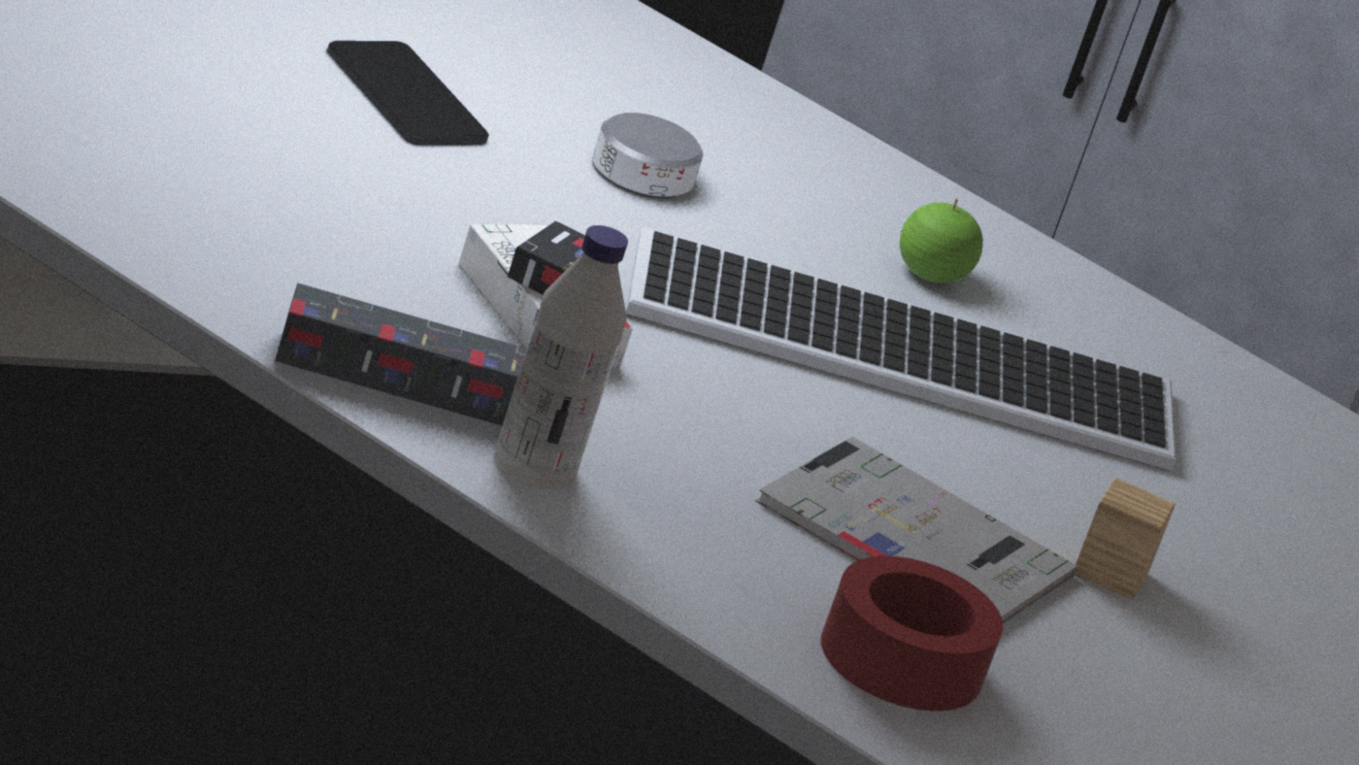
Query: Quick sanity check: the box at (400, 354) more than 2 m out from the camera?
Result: Yes.
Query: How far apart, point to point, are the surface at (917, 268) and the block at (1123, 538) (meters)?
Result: 0.42
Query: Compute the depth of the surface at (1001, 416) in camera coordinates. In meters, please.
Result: 3.53
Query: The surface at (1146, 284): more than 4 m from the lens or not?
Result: Yes.
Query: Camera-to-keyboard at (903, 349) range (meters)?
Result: 3.56
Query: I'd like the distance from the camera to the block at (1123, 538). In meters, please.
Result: 3.34
